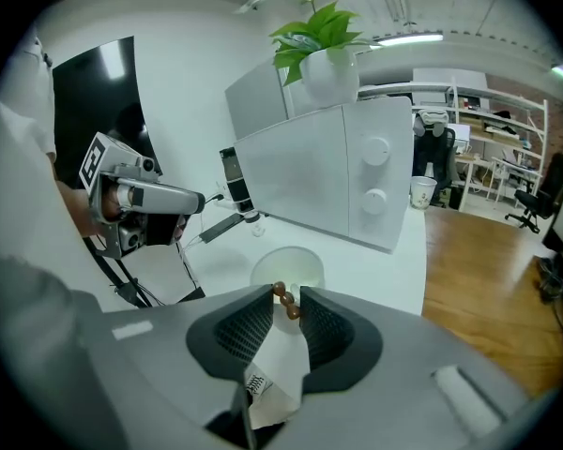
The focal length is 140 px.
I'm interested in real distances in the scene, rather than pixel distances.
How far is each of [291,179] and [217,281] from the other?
0.284 meters

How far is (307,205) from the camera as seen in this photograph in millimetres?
326

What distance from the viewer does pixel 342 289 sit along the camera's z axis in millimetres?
208

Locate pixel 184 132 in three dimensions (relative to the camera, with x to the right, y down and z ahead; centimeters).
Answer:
(-65.7, -60.8, 74.1)

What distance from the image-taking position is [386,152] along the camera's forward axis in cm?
14.8

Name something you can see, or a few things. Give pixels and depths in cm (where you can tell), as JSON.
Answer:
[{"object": "spoon", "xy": [286, 301]}, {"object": "white container", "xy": [286, 262], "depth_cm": 16.7}]

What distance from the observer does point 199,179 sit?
914 millimetres

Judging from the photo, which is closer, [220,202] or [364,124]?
[364,124]

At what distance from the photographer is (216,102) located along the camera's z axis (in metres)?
0.794

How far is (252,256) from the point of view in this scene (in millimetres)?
332

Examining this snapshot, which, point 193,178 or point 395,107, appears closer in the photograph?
point 395,107

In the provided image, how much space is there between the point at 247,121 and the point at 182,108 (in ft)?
1.513

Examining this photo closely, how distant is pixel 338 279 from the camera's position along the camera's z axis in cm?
22.5

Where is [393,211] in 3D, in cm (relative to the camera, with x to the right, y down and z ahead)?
(17.7, -2.0, 18.6)

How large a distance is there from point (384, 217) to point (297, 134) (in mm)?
218

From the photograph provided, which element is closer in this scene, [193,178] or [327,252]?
[327,252]

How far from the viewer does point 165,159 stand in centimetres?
72.1

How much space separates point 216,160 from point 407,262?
1.180 meters
